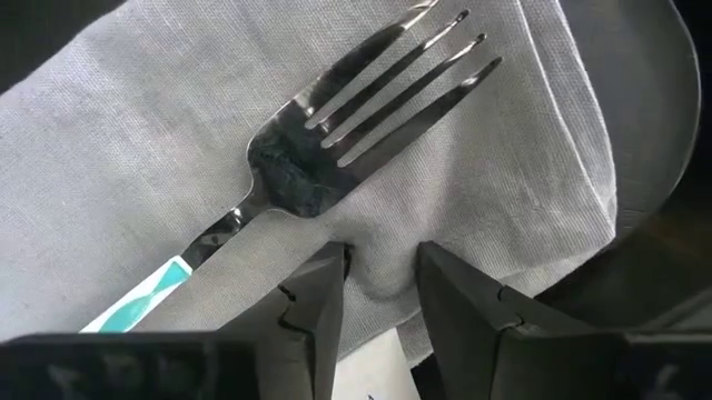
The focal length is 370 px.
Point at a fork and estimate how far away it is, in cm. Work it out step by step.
Position in the image: (305, 178)
Endpoints: (251, 141), (312, 217)
Span in pixels = sqrt((312 - 251)^2 + (217 - 141)^2) = 97 px
Real span: about 3.1 cm
Depth = focal length * real span / span in pixels = 370 * 3.1 / 97 = 11.8 cm
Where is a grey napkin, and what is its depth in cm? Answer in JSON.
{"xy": [131, 120], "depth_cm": 11.0}
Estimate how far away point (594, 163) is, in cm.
10.6
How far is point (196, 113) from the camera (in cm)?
11.4
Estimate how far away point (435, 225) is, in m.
0.12
